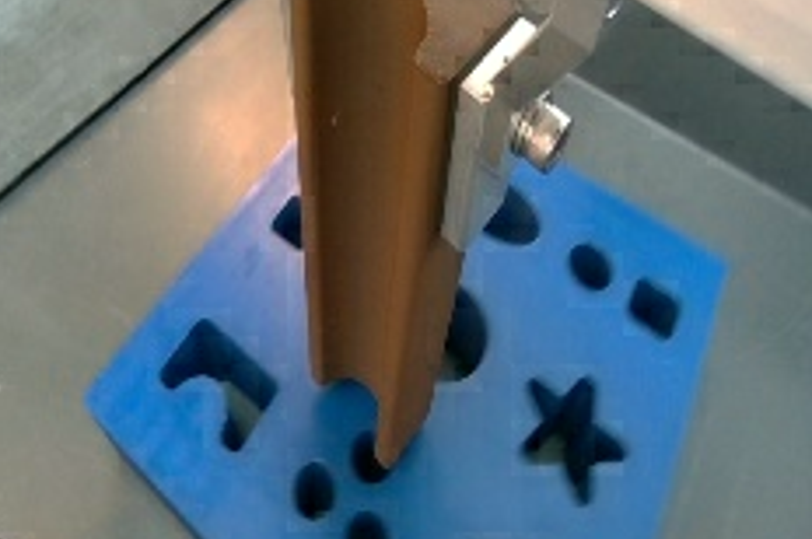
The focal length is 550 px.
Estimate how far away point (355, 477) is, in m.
0.231
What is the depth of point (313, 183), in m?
0.159
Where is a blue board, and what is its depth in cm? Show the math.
Pixel: (582, 334)
Edges: (128, 344), (669, 489)
Apparent span = √((669 - 128)² + (489 - 344)²) = 560 px
Real span ≈ 24.6 cm
Depth = focal length × real span / apparent span = 550 × 24.6 / 560 = 24.2 cm
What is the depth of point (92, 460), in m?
0.286
